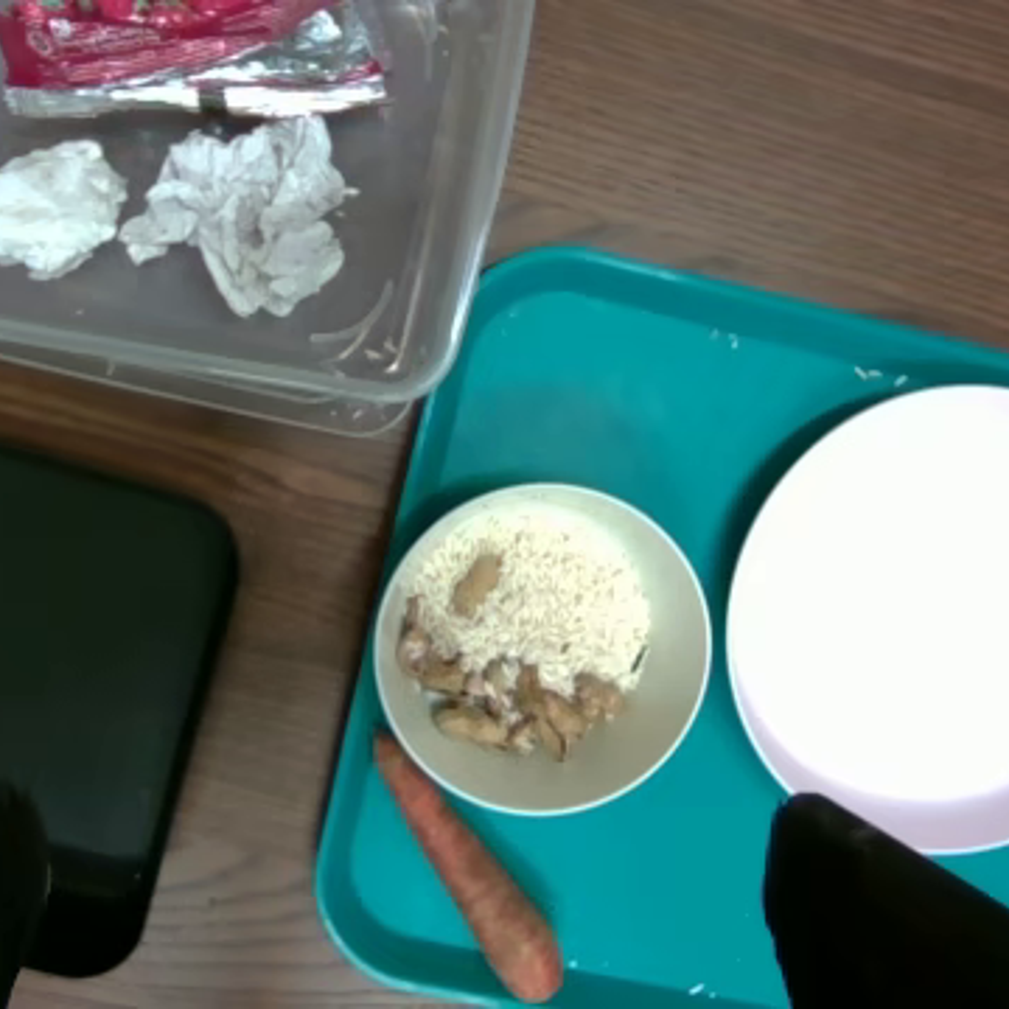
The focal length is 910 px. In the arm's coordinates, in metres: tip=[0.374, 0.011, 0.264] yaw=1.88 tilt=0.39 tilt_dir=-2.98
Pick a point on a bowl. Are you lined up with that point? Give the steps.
Bowl: pixel (528, 786)
Spot straight below the gripper: (365, 541)
Offset right in the image: about 0.060 m
Offset up in the image: about -0.087 m
Image right, in the arm's axes = (cos(yaw), sin(yaw)) = (cos(1.88), sin(1.88)) = (-0.304, 0.953)
Image up, in the arm's axes = (-sin(yaw), cos(yaw)) = (-0.953, -0.304)
Move = offset right * image right + offset up * image up = 0.060 * (-0.304, 0.953) + (-0.087) * (-0.953, -0.304) = (0.065, 0.084) m
New position = tip + move = (0.374, 0.011) + (0.065, 0.084) = (0.439, 0.095) m
Distance to move = sqrt(0.065^2 + 0.084^2) = 0.106 m
Lined up (within 0.02 m)? 0.106 >= 0.02, so no
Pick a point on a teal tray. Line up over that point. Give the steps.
Teal tray: pixel (646, 382)
Spot straight below the gripper: (365, 541)
Offset right in the image: about 0.110 m
Offset up in the image: about 0.064 m
Image right, in the arm's axes = (cos(yaw), sin(yaw)) = (cos(1.88), sin(1.88)) = (-0.304, 0.953)
Image up, in the arm's axes = (-sin(yaw), cos(yaw)) = (-0.953, -0.304)
Move = offset right * image right + offset up * image up = 0.110 * (-0.304, 0.953) + 0.064 * (-0.953, -0.304) = (-0.094, 0.085) m
New position = tip + move = (0.374, 0.011) + (-0.094, 0.085) = (0.280, 0.096) m
Distance to move = sqrt((-0.094)^2 + 0.085^2) = 0.127 m
Lined up before moving (within 0.02 m)? 0.127 >= 0.02, so no
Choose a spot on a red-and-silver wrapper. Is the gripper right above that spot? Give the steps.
Red-and-silver wrapper: pixel (248, 57)
Spot straight below the gripper: (365, 541)
Offset right in the image: about -0.041 m
Offset up in the image: about 0.170 m
Image right, in the arm's axes = (cos(yaw), sin(yaw)) = (cos(1.88), sin(1.88)) = (-0.304, 0.953)
Image up, in the arm's axes = (-sin(yaw), cos(yaw)) = (-0.953, -0.304)
Move = offset right * image right + offset up * image up = -0.041 * (-0.304, 0.953) + 0.170 * (-0.953, -0.304) = (-0.150, -0.091) m
New position = tip + move = (0.374, 0.011) + (-0.150, -0.091) = (0.224, -0.080) m
Distance to move = sqrt((-0.150)^2 + (-0.091)^2) = 0.175 m
Lined up (within 0.02 m)? 0.175 >= 0.02, so no
